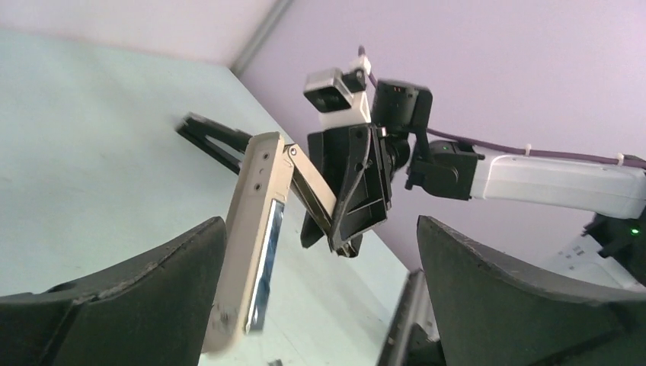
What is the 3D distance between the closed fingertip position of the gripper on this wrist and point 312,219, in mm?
157

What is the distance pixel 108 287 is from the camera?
0.238 ft

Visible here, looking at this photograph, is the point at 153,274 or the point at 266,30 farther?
the point at 266,30

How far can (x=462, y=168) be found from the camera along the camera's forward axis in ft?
1.242

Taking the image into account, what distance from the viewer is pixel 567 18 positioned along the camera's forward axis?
24.15 inches

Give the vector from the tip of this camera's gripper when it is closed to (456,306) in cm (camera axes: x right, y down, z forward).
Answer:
(4.4, 2.2, -4.4)

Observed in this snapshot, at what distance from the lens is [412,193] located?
800 millimetres

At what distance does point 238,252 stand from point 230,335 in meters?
0.050

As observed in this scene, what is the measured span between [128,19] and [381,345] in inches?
27.74

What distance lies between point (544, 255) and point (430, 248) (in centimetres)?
75.2

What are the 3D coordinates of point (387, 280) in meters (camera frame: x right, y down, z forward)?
(0.133, 0.204, 0.691)

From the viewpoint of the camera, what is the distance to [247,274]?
20.5 centimetres

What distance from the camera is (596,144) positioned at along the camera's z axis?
64.0 centimetres

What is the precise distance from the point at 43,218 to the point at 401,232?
27.58 inches

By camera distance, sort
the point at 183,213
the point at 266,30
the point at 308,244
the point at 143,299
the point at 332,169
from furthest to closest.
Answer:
the point at 266,30 → the point at 183,213 → the point at 332,169 → the point at 308,244 → the point at 143,299

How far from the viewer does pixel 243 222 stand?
222 millimetres

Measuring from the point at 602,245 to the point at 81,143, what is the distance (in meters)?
0.650

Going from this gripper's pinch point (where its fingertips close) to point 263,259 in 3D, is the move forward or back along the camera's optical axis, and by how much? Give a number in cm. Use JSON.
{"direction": "forward", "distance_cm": 6.3}

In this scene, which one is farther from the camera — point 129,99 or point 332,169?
point 129,99

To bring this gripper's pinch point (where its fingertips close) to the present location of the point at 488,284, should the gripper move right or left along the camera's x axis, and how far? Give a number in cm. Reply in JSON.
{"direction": "right", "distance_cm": 4.4}

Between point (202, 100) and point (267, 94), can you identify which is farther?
point (267, 94)

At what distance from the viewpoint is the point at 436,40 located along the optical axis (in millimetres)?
705

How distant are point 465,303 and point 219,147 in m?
0.533

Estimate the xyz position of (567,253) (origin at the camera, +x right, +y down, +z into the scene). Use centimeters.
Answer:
(31.8, 9.0, 42.3)

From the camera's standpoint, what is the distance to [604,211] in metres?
0.358

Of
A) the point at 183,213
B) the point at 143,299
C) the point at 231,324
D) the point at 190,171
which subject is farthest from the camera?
the point at 190,171

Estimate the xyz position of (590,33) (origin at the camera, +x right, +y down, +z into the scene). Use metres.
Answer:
(0.496, -0.282, 0.606)
